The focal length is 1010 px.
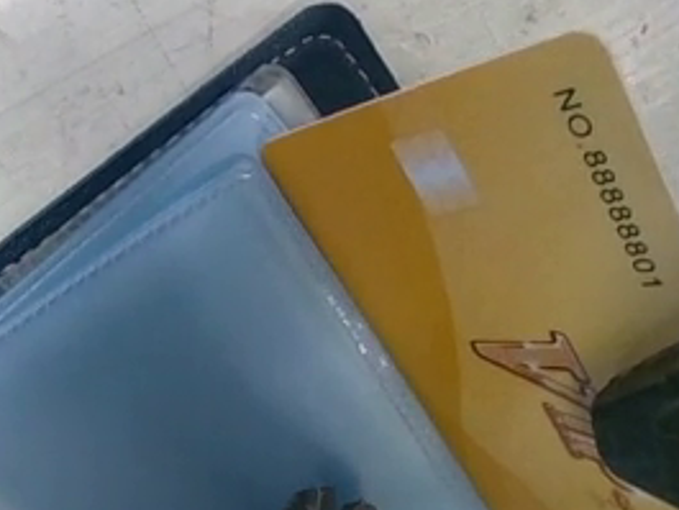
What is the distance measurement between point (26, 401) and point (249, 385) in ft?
0.10

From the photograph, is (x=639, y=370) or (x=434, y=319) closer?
(x=639, y=370)

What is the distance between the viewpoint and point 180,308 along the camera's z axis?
13.7 centimetres

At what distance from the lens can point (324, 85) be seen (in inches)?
5.70

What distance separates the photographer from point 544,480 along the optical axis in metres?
0.14

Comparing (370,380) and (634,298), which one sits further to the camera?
(370,380)

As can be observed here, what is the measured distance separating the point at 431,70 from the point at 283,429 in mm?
56

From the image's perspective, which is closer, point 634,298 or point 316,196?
point 634,298

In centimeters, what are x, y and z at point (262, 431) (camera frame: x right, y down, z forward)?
(-1.1, 2.5, 14.3)

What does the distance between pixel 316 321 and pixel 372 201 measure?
23mm

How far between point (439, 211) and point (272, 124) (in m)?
0.03

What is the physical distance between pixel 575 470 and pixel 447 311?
2.9 cm

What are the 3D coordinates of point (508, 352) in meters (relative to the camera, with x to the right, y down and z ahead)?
(0.022, 0.013, 0.130)

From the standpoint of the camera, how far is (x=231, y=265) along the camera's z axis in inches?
5.45

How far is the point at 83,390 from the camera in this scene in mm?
134

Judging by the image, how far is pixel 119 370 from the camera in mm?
135

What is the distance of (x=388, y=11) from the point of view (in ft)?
0.48

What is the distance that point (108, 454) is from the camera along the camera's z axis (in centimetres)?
13.6

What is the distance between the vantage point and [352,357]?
0.14 m

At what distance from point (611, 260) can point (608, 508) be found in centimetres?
4.3

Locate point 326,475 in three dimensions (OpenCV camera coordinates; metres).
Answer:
(-0.002, 0.033, 0.147)
